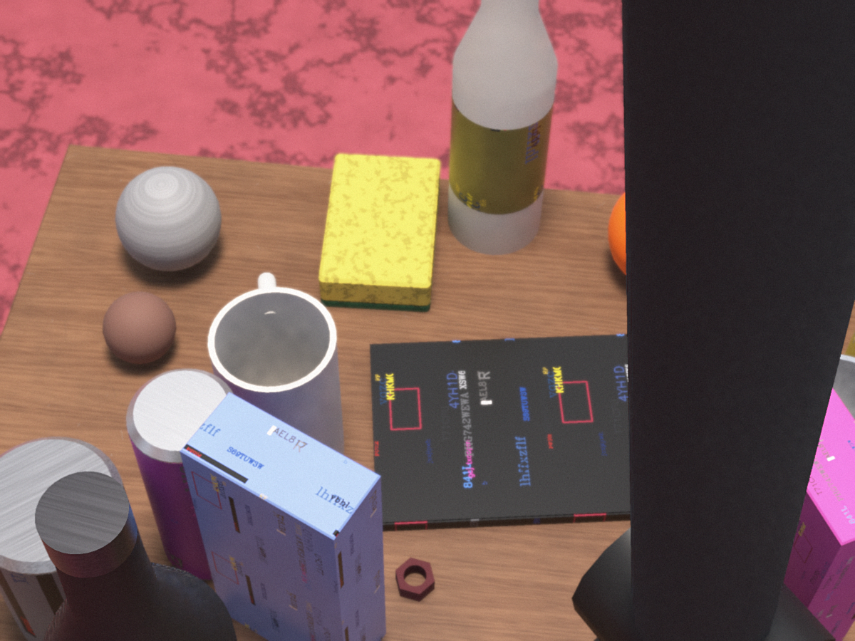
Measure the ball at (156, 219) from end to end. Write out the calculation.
True size ~ 6.3 cm
Edge pixels: (115, 219), (221, 219)
Size in pixels = 221 - 115 = 106 px
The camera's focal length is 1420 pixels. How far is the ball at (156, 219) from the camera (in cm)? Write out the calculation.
Distance = focal length * true size / size in pixels = 1420 * 6.3 / 106 = 84.4 cm
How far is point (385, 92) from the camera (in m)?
1.836
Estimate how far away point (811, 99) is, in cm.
25.9
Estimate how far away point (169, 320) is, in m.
0.833
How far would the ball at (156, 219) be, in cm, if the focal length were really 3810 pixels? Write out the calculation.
Distance = focal length * true size / size in pixels = 3810 * 6.3 / 106 = 226.4 cm
